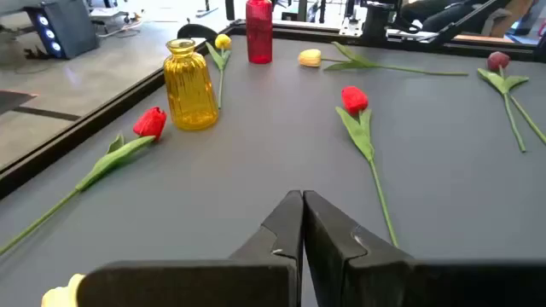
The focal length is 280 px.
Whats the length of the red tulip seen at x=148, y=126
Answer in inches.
1.7 in, roughly.

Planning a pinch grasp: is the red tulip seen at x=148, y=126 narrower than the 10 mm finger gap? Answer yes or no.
No.

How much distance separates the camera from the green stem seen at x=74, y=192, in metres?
About 0.285 m.

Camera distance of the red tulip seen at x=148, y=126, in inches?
The camera is 13.5 in from the red tulip seen at x=148, y=126.

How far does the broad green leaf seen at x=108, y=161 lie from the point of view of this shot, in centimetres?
That's 30.9 cm.

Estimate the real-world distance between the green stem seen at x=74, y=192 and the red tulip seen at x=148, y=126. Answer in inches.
Estimated: 4.2 in.

